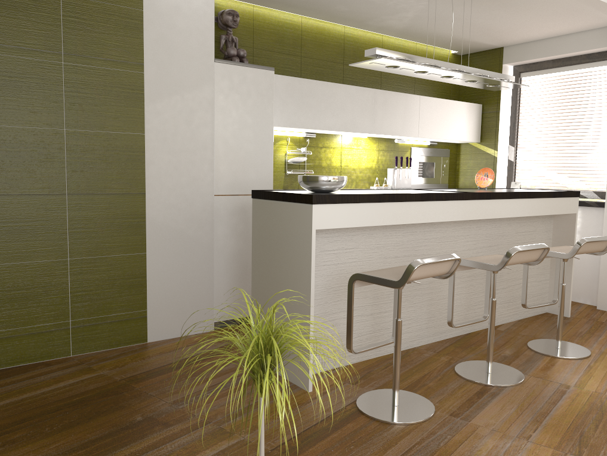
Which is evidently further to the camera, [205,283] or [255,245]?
[205,283]

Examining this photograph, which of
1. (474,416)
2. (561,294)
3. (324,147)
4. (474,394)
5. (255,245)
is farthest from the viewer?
(324,147)

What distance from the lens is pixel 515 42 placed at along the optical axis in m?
5.63

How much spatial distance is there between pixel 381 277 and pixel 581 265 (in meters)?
3.56

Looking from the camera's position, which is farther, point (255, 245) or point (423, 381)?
point (255, 245)

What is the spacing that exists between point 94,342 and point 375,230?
2.06 m

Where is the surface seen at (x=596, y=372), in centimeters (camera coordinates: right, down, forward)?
(190, 94, 343)

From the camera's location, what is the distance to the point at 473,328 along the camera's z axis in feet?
14.0

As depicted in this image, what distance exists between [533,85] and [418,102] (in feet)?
4.59

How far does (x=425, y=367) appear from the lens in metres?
3.46

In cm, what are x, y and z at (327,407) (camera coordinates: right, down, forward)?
(13, 97, 285)

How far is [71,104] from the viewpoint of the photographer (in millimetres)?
3390

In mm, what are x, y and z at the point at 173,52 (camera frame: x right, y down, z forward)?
(-920, -1242, 3757)

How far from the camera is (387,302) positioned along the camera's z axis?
365 cm

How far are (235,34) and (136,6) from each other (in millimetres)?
1121

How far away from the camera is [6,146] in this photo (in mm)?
3201

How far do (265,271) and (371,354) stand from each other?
95cm

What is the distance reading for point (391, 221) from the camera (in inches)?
130

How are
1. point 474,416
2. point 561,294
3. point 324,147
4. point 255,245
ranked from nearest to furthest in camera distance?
point 474,416, point 255,245, point 561,294, point 324,147

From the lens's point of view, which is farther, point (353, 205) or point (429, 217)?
point (429, 217)

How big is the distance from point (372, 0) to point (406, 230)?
2004 millimetres

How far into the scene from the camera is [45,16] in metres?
3.26

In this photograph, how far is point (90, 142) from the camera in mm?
3481
